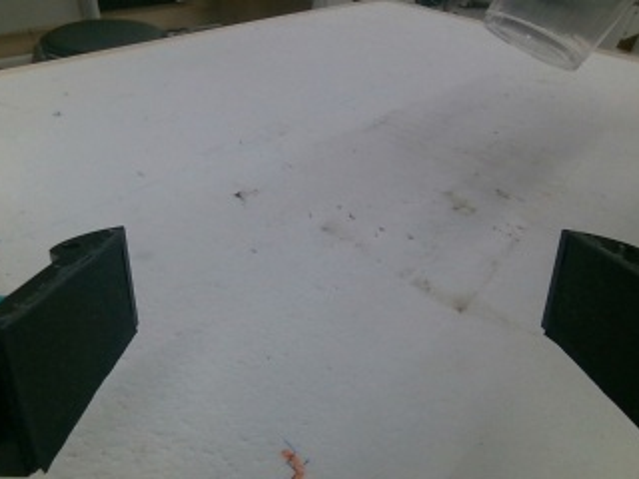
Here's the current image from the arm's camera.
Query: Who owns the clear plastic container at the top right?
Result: Can't tell from the photo
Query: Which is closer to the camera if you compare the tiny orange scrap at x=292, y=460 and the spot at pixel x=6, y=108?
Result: Going with the tiny orange scrap at x=292, y=460.
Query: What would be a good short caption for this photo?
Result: Open gripper over a smudged white table
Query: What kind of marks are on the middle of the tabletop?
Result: Dark specks and brownish smudges
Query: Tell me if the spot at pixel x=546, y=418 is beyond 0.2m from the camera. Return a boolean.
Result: False
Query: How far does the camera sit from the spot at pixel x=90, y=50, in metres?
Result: Its depth is about 0.987m.
